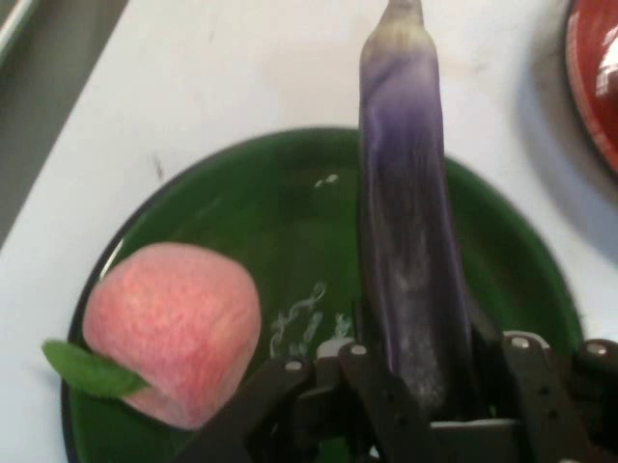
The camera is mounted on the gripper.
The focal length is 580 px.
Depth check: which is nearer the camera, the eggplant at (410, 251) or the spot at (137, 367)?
The eggplant at (410, 251).

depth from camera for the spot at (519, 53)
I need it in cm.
35.0 centimeters.

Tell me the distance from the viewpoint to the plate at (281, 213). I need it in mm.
305 millimeters.

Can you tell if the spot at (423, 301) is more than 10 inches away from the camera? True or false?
False.

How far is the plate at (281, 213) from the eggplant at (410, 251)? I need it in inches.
5.5 inches.

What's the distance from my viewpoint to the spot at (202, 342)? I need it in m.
0.223 meters.

